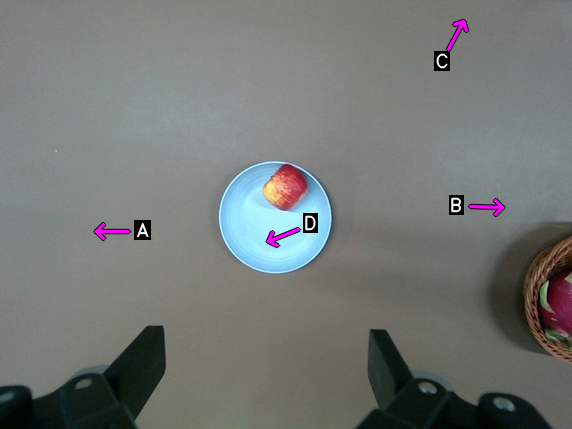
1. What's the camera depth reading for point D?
about 636 mm
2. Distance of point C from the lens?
about 578 mm
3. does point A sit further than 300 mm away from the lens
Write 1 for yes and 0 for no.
1
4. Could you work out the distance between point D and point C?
about 503 mm
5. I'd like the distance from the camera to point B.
about 615 mm
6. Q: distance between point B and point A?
about 754 mm
